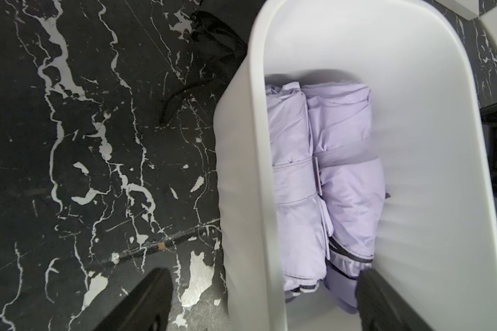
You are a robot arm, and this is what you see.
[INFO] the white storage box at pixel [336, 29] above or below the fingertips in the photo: above
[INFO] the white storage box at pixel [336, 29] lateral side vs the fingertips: right
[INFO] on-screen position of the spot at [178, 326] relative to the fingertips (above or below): below
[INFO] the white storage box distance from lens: 16.5 cm
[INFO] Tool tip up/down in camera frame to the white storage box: up
